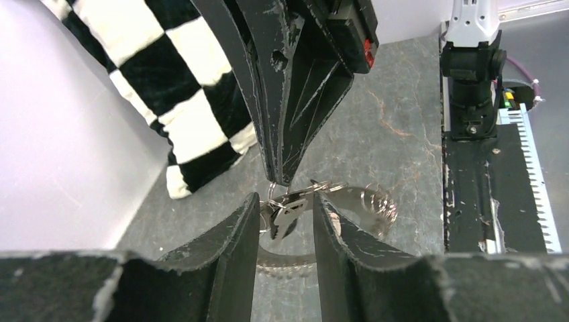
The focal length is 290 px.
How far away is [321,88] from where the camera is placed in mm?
175

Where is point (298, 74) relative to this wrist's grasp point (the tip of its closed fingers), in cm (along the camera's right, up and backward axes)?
(0.7, 6.5, -0.5)

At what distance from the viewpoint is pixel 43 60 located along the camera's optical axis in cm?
60.8

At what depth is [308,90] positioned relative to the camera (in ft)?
0.528

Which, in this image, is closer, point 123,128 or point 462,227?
point 462,227

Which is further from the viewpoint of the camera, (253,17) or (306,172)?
(306,172)

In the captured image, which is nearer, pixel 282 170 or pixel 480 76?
pixel 282 170

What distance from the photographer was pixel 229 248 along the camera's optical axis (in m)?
0.080

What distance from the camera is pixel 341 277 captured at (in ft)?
0.221

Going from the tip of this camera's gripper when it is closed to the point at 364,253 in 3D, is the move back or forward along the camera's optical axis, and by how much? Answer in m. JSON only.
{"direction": "back", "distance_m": 0.073}

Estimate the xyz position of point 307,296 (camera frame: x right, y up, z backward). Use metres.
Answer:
(0.029, -0.210, -0.453)

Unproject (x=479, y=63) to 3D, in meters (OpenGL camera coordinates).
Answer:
(0.295, 0.153, -0.445)

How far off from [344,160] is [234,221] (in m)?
0.504

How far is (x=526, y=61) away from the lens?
567mm

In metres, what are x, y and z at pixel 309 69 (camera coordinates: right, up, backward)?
(0.011, 0.051, -0.161)

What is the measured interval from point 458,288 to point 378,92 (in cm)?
69.3

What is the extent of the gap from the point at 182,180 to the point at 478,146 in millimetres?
610

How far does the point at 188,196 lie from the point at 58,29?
0.463 metres

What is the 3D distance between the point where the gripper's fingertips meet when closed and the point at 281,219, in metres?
0.043

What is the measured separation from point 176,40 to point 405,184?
55.9cm

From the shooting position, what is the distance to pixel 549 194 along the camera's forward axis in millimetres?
408

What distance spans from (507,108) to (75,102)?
2.941ft

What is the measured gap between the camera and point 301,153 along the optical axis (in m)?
0.182

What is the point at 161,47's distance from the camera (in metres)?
0.628

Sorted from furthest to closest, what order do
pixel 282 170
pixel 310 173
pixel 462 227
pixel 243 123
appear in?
pixel 243 123 → pixel 310 173 → pixel 462 227 → pixel 282 170

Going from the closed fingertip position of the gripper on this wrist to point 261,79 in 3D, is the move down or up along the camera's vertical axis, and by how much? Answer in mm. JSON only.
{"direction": "up", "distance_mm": 59}

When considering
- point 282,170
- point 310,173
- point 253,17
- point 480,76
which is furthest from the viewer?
point 310,173
